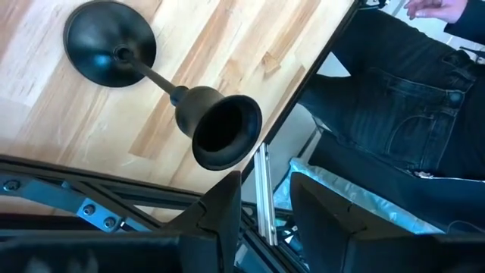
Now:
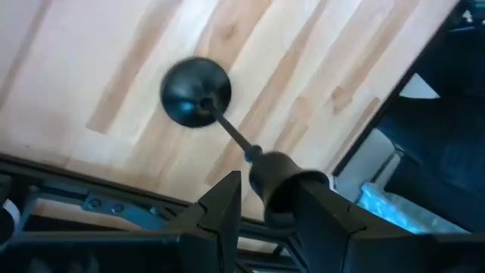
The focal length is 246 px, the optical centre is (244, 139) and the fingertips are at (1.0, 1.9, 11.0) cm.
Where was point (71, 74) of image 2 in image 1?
out of view
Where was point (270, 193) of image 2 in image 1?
[196, 125]
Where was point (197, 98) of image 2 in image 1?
[113, 48]
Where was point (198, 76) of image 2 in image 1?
[114, 20]
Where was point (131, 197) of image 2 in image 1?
[33, 171]
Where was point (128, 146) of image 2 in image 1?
[22, 109]
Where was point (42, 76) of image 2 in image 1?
out of view
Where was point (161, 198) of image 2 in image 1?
[74, 171]
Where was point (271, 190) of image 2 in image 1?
[197, 122]
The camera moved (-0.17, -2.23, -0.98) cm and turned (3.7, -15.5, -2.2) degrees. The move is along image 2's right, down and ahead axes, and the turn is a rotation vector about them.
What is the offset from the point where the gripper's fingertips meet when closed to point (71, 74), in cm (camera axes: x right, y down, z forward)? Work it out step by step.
In image 1: out of view, so can't triangulate
Depth ~ 19.1 cm
Right of the camera ~ -13.6 cm
Down from the camera ~ -5.1 cm
From the fingertips = (right, down, depth) - fingertips = (-13.6, -5.1, 19.1) - (1.0, 1.9, 11.0) = (-14.6, -7.0, 8.1) cm
Between the fingers? no
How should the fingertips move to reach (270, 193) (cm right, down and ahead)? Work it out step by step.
In image 1: (196, 125)
Lens distortion: small
Without the rotation = (196, 125) rotated by (-3.7, 15.5, 2.2) degrees = (263, 141)
Parallax in y = 141 - 193 = -52 px
Pixels from centre = 141 - 139 = 2 px
Depth = (focal length * move down - pixels from centre * move ahead) / parallax = (246 * (-2.23) - 2 * (-0.98)) / (-52) = (-548.58 - (-1.96)) / (-52) = -546.62 / (-52) = 10.5 cm
Right of the camera = (x - centre x) * depth / focal length = (270 - 244) * 10.5 / 246 = 1.1 cm
Down from the camera = (y - centre y) * depth / focal length = (193 - 139) * 10.5 / 246 = 2.3 cm
From the fingertips = (right, down, depth) - fingertips = (1.1, 2.3, 10.5) - (1.0, 1.9, 11.0) = (0.1, 0.4, -0.5) cm
Between the fingers? yes
